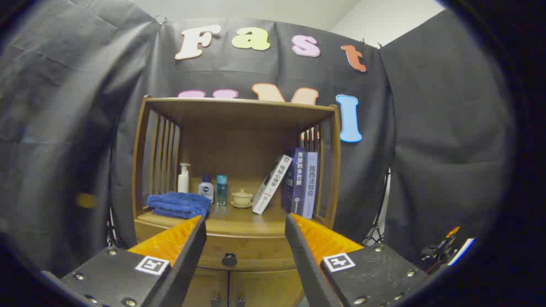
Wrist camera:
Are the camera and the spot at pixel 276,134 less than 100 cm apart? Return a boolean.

True

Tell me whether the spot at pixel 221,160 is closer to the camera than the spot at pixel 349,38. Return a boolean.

True

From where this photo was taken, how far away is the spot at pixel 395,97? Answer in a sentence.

It's about 104.4 cm away.

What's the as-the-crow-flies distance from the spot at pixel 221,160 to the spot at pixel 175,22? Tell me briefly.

Straight line: 124.4 cm.

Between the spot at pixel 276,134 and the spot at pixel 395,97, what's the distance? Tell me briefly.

Close to 100.5 cm.

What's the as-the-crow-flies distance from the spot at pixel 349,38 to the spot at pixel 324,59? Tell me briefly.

About 50.7 cm.

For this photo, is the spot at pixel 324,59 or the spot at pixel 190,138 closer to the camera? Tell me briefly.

The spot at pixel 190,138, by the look of it.

